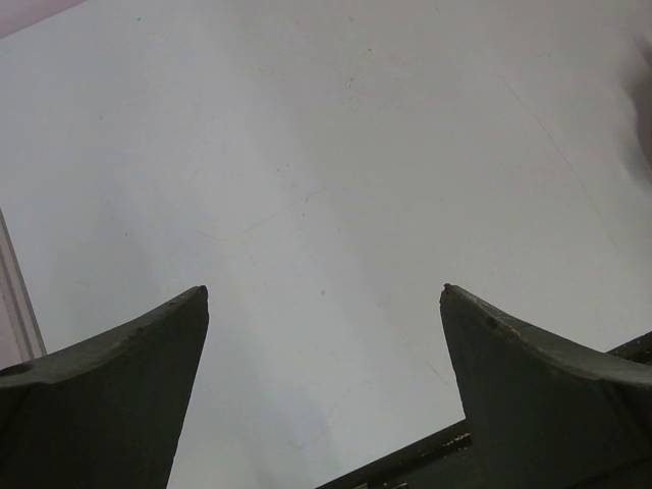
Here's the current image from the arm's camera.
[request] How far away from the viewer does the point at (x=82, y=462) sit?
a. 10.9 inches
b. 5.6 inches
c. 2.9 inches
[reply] c
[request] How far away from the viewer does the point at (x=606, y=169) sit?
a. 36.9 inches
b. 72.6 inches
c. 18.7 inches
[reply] c
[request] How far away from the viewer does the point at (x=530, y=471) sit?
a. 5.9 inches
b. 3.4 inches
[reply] b
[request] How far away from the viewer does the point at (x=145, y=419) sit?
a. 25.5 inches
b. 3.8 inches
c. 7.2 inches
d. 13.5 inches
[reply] b
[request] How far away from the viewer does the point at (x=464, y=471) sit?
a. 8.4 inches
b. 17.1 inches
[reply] b
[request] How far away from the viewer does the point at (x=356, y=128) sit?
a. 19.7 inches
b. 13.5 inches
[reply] a
